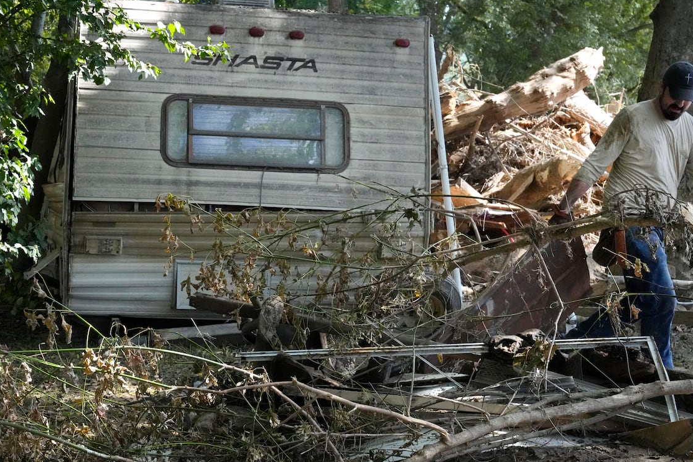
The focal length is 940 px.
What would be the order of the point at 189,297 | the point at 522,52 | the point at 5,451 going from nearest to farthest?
the point at 5,451
the point at 189,297
the point at 522,52

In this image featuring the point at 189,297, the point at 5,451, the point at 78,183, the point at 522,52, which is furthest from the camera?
the point at 522,52

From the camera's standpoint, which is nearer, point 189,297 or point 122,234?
point 189,297

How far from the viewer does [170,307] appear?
26.0 feet

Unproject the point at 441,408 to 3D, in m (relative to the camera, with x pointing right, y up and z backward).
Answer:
(0.44, -0.82, -4.35)

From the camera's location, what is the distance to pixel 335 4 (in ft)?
72.5

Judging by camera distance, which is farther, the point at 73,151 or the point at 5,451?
the point at 73,151

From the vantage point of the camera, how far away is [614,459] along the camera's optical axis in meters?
4.09

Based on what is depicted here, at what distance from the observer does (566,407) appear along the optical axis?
13.4 feet

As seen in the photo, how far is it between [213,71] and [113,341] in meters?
4.14

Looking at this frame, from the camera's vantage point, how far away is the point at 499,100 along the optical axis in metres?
10.9

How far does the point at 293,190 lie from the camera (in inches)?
312

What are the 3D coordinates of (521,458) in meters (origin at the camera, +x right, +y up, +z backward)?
(0.78, -1.02, -4.24)

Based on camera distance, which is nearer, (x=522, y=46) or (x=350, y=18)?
(x=350, y=18)

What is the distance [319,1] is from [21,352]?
29.1m

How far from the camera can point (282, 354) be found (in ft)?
14.5

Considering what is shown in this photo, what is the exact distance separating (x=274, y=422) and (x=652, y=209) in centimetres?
200

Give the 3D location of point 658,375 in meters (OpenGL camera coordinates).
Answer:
(1.52, -0.70, -4.59)

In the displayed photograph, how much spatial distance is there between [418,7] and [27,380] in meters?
23.0

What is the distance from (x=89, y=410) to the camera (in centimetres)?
490

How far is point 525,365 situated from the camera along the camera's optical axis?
425 centimetres

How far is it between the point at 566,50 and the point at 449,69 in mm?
11106

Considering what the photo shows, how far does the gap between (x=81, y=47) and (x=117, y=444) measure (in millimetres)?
3193
